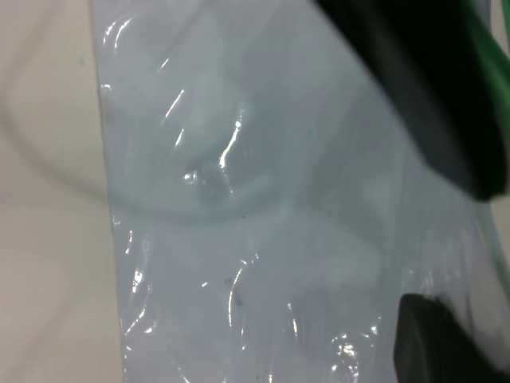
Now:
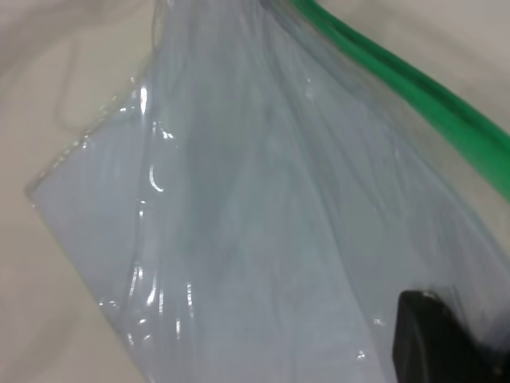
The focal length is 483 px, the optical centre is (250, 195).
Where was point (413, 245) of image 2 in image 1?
[424, 211]
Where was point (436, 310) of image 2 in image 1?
on the gripper
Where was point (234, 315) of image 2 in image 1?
[212, 242]
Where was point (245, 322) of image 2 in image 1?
[222, 252]
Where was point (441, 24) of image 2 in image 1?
out of view
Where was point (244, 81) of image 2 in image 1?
out of view
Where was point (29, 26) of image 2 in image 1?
out of view
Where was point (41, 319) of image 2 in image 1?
out of view
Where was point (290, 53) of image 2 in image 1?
out of view
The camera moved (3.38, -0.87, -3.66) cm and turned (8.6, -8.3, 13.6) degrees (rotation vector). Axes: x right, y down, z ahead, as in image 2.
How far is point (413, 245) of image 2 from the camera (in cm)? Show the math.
Same point in image 1: (424, 211)
Lens distortion: small
Without the rotation = (424, 211) rotated by (-8.6, 8.3, -13.6) degrees = (517, 234)
Parallax in x = 517 − 413 = 104 px
Pixels from centre = 517 − 250 = 267 px
Depth = (focal length × move right − pixels from centre × move ahead) ÷ parallax = (483 × 3.38 − 267 × (-3.66)) ÷ 104 = (1632.54 − (-977.22)) ÷ 104 = 2609.76 ÷ 104 = 25.1 cm
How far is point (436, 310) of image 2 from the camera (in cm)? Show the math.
Same point in image 1: it moves with the camera, so can't triangulate
Depth by eye ≈ 11.3 cm
